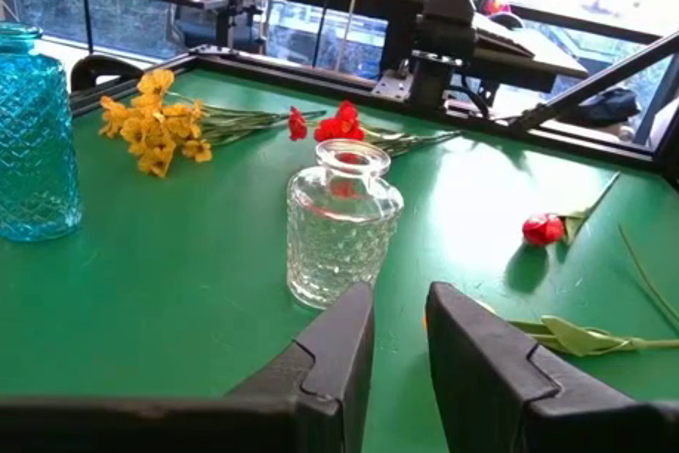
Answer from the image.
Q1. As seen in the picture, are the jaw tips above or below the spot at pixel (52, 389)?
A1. above

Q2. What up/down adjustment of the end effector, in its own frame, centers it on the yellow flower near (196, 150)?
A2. 4.1 centimeters down

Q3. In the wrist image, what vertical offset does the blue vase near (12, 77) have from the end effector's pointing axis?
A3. 4.1 centimeters up

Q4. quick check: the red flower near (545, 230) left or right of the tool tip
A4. right

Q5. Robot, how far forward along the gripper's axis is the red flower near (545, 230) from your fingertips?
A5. 31.3 centimeters

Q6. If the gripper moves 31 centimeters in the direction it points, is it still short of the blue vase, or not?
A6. no

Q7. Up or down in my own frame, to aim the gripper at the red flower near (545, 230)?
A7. down

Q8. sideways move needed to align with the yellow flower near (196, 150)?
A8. 17.7 centimeters left

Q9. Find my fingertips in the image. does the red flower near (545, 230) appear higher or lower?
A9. higher

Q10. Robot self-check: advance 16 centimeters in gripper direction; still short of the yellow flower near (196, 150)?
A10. yes

